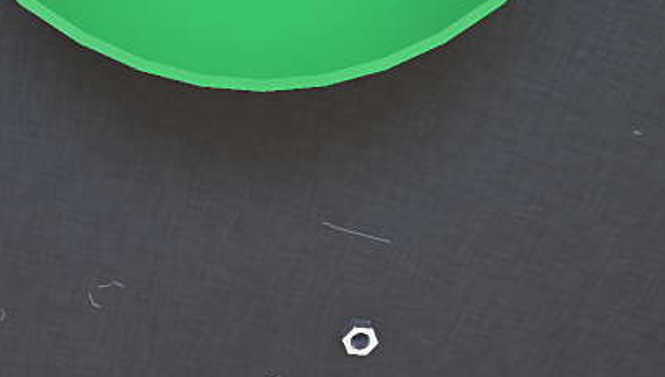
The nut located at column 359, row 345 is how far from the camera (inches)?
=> 11.2
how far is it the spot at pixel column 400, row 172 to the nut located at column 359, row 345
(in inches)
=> 3.0
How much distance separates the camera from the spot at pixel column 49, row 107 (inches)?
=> 9.2
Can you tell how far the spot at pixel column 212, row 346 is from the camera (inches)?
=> 11.0
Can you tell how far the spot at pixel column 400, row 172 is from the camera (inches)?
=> 10.3
